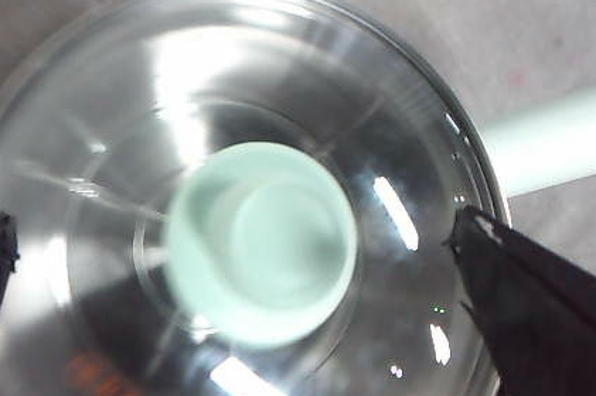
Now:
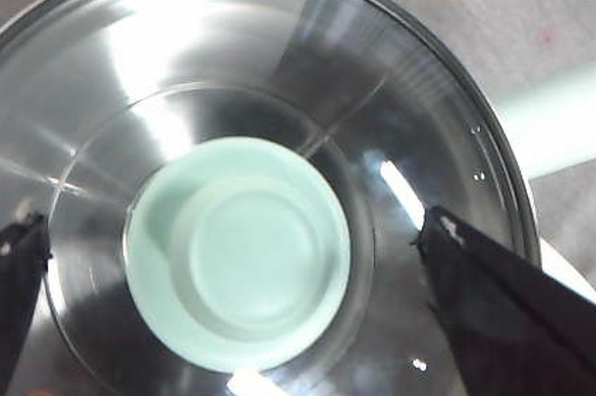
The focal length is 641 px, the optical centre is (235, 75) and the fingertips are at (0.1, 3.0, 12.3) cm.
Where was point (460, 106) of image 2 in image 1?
[448, 130]
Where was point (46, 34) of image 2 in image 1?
[94, 46]
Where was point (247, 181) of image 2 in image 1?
[279, 176]
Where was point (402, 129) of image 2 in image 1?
[394, 147]
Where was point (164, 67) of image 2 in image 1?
[184, 81]
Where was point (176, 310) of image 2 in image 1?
[211, 287]
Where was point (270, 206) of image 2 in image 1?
[299, 198]
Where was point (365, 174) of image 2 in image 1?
[359, 185]
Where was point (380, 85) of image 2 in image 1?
[376, 106]
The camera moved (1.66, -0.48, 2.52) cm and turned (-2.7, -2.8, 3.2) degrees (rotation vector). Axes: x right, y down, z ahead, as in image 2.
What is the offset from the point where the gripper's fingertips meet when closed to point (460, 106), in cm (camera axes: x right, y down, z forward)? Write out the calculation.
Same point in image 1: (448, 130)
Lens distortion: small
Corrected for the turn = (448, 130) rotated by (2.7, 2.8, -3.2) degrees = (485, 87)
Parallax in x = 485 − 460 = 25 px
Pixels from centre = 485 − 235 = 250 px
Depth = (focal length × move right − pixels from centre × move ahead) ÷ parallax = (641 × 1.66 − 250 × 2.52) ÷ 25 = (1064.06 − 630) ÷ 25 = 434.06 ÷ 25 = 17.4 cm
Right of the camera = (x − centre x) × depth ÷ focal length = (460 − 235) × 17.4 ÷ 641 = 6.1 cm
Down from the camera = (y − centre y) × depth ÷ focal length = (106 − 75) × 17.4 ÷ 641 = 0.8 cm
Offset = (right, down, depth) − fingertips = (6.1, 0.8, 17.4) − (0.1, 3.0, 12.3) = (6.0, -2.2, 5.1) cm
Between the fingers? no
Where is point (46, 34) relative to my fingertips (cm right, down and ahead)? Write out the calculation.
Same point in image 1: (94, 46)
Lens distortion: small
Corrected for the turn = (94, 46) rotated by (2.7, 2.8, -3.2) degrees = (124, 23)
Parallax in x = 124 − 46 = 78 px
Pixels from centre = 124 − 235 = -111 px
Depth = (focal length × move right − pixels from centre × move ahead) ÷ parallax = (641 × 1.66 − (-111) × 2.52) ÷ 78 = (1064.06 − (-279.72)) ÷ 78 = 1343.78 ÷ 78 = 17.2 cm
Right of the camera = (x − centre x) × depth ÷ focal length = (46 − 235) × 17.2 ÷ 641 = -5.1 cm
Down from the camera = (y − centre y) × depth ÷ focal length = (34 − 75) × 17.2 ÷ 641 = -1.1 cm
Offset = (right, down, depth) − fingertips = (-5.1, -1.1, 17.2) − (0.1, 3.0, 12.3) = (-5.2, -4.1, 4.9) cm
Between the fingers? no
